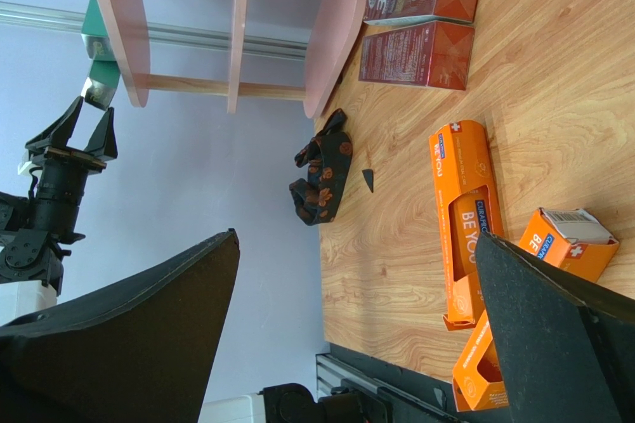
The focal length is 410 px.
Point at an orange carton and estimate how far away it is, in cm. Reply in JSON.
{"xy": [458, 143], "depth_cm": 33.0}
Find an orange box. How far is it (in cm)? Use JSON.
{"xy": [478, 387], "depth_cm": 28.6}
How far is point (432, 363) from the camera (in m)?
0.42
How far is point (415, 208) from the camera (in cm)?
46.7
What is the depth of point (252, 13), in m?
0.91
